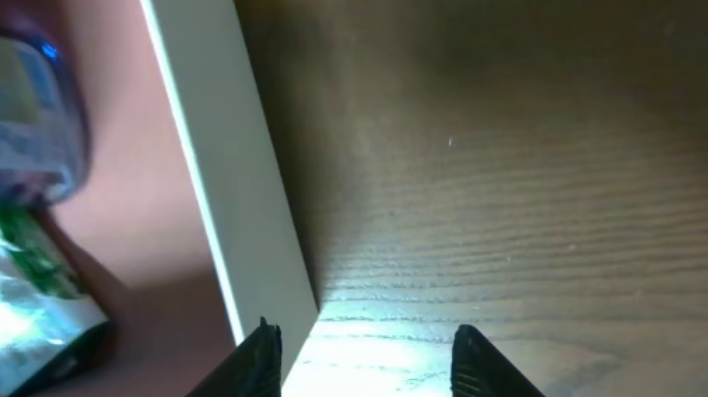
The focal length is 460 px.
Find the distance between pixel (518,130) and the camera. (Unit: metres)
0.202 m.
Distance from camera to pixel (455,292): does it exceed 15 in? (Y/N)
N.
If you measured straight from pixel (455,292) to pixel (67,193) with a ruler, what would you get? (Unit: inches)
7.5 in.
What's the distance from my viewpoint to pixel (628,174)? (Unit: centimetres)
19.8 cm.
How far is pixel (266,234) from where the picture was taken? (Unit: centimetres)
17.5 cm.
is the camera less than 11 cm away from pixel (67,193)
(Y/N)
N.
